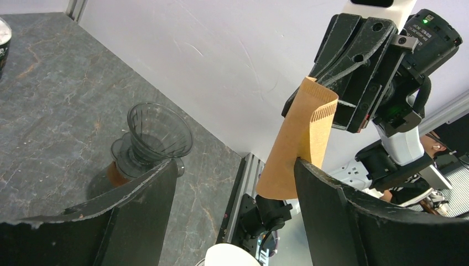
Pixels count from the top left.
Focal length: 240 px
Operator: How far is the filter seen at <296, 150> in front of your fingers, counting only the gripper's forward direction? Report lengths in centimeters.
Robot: 0.7
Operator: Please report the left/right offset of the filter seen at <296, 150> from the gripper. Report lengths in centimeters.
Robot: 3.8 to the right
